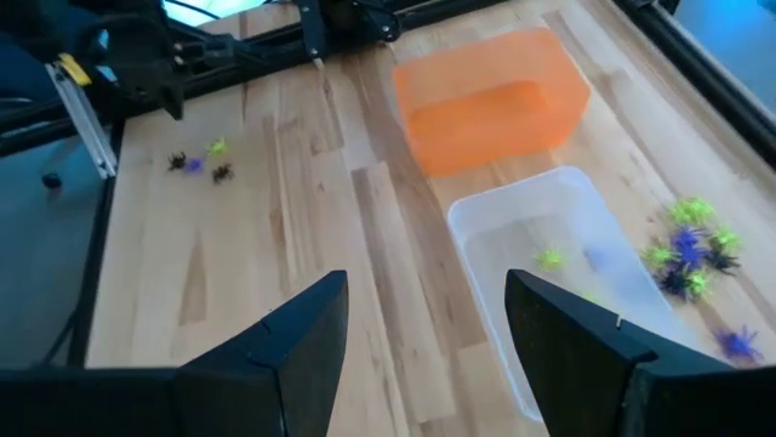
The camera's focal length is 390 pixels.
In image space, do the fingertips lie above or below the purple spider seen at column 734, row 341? The fingertips appear above the purple spider seen at column 734, row 341 in the photo.
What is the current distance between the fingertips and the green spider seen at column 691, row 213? The green spider seen at column 691, row 213 is 383mm away.
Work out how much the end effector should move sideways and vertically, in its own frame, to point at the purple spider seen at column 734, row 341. You'd move 266mm right and 150mm down.
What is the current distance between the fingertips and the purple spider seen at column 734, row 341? The purple spider seen at column 734, row 341 is 349mm away.
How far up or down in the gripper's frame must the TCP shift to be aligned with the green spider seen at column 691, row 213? It's 71mm down.
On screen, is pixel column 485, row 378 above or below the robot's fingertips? In the photo, pixel column 485, row 378 is below the robot's fingertips.
